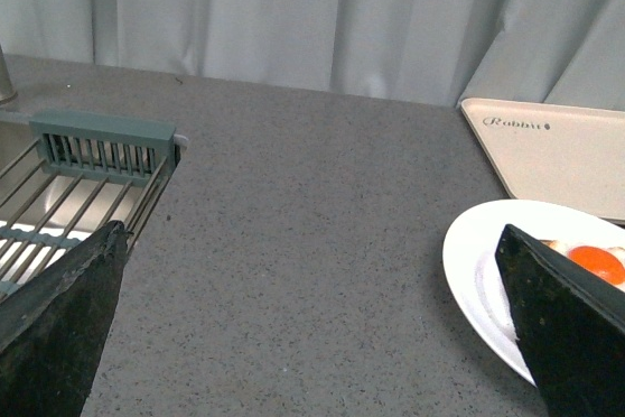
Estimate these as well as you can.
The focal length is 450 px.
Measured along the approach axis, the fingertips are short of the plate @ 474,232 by 25 cm.
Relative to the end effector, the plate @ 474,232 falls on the right.
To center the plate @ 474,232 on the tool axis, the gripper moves 19 cm right and 21 cm down.
